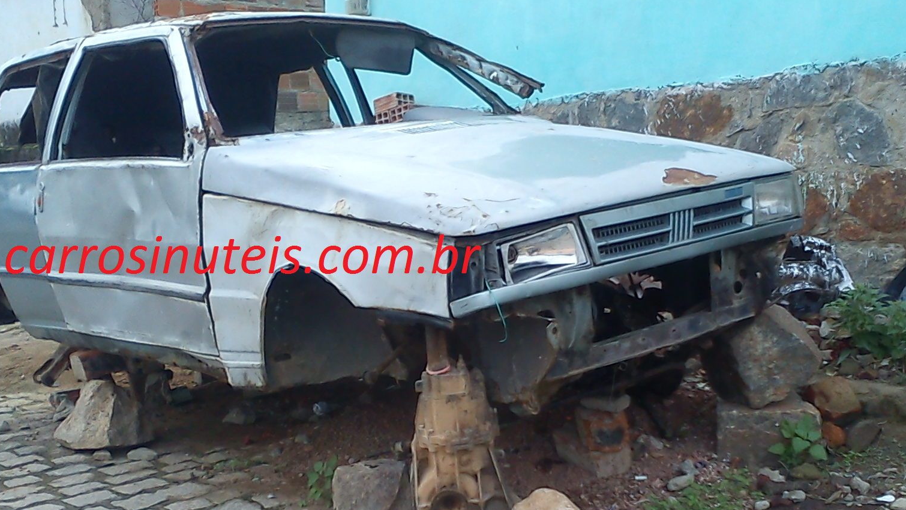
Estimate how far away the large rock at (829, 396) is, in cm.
448.4
